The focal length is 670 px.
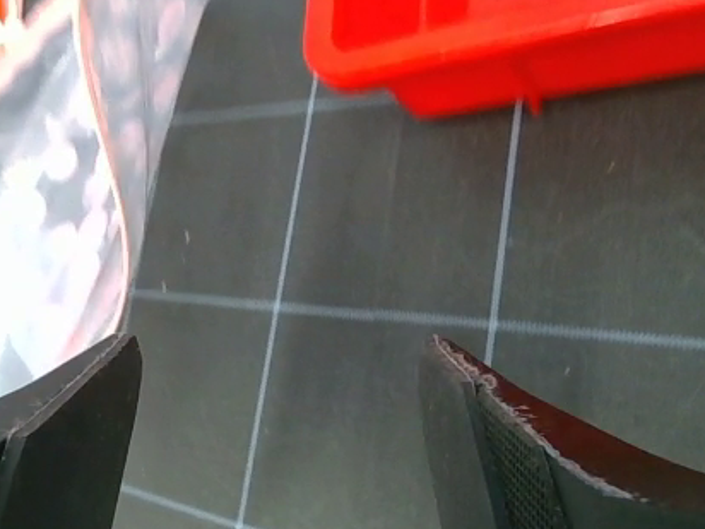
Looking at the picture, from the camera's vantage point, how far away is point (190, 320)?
1.177 feet

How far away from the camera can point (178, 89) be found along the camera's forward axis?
1.308 feet

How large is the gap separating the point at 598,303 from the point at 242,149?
0.203 metres

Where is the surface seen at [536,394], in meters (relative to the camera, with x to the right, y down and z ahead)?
(0.072, 0.051, 0.270)

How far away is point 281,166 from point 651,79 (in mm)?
175

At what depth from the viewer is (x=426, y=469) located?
28.3cm

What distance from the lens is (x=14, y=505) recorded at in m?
0.079

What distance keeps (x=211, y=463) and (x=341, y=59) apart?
0.671 feet

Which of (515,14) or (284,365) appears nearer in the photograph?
(515,14)

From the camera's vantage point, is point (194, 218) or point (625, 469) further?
point (194, 218)

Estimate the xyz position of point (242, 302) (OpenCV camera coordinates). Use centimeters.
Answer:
(-5.8, 2.0, 34.6)

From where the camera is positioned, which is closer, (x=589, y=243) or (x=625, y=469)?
(x=625, y=469)

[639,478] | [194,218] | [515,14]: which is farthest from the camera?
[194,218]

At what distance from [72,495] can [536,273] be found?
0.219 meters

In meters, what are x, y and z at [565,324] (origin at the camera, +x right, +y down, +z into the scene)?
(0.083, 0.024, 0.272)

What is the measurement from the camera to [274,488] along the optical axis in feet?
1.022

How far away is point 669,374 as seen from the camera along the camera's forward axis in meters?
0.252

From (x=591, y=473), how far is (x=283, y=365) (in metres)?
0.256

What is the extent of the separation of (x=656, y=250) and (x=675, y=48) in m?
0.073

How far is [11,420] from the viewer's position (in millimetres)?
90

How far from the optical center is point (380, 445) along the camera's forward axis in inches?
11.57

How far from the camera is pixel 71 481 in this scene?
0.331 feet

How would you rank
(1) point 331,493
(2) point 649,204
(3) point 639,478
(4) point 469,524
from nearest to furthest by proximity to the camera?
1. (3) point 639,478
2. (4) point 469,524
3. (2) point 649,204
4. (1) point 331,493
